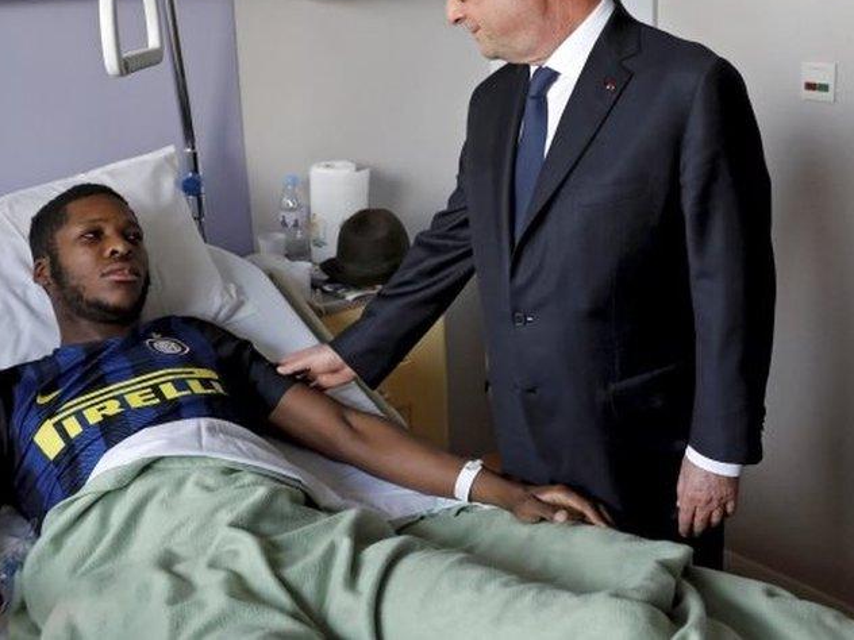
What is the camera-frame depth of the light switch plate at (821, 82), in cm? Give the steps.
Edge pixels: (818, 61), (818, 100)
True size across the line of sight ≈ 7.4 cm
Size in pixels = 100 - 61 = 39 px
Focal length ≈ 1250 px
Distance from the camera = focal length × true size / size in pixels = 1250 × 7.4 / 39 = 237.2 cm
